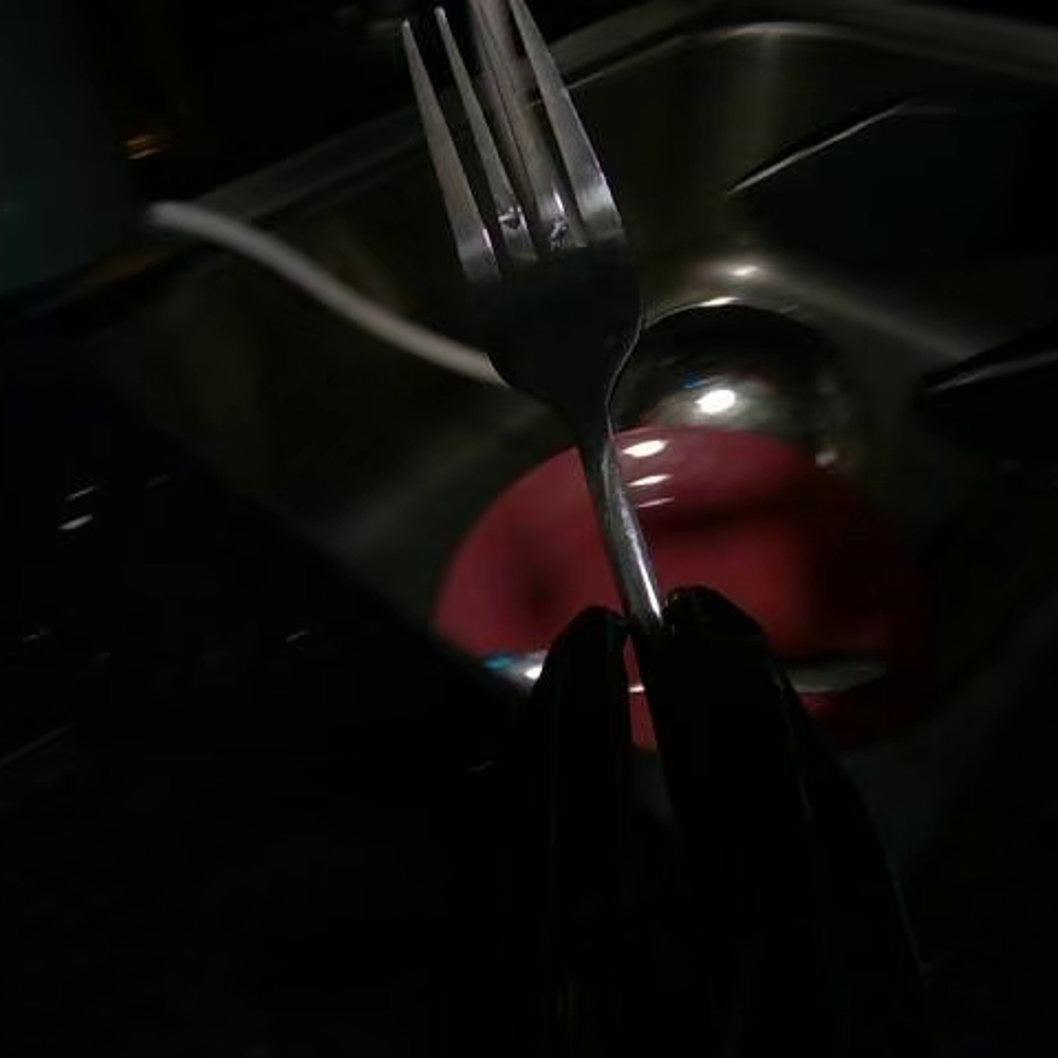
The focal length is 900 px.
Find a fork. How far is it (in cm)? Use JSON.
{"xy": [536, 225], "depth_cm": 12.7}
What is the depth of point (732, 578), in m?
0.422
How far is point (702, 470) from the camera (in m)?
0.459
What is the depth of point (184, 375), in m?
0.396
